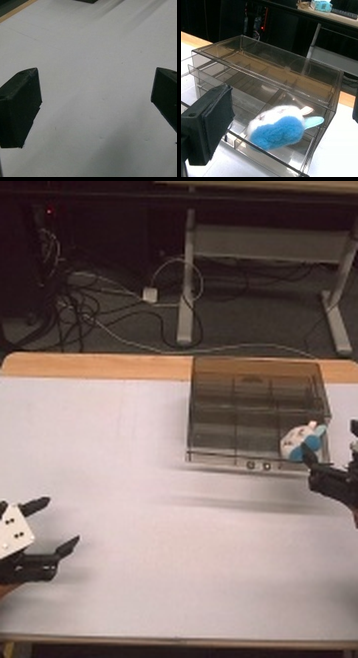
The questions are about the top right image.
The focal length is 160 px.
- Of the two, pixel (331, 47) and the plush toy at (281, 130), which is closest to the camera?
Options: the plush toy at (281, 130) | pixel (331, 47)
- the plush toy at (281, 130)
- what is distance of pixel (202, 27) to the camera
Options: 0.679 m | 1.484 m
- 1.484 m
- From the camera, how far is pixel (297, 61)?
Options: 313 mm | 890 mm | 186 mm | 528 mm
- 313 mm
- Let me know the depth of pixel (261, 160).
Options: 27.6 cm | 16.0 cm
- 16.0 cm
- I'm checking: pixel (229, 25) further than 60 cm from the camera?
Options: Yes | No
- Yes
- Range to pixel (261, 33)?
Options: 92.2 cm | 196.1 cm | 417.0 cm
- 196.1 cm
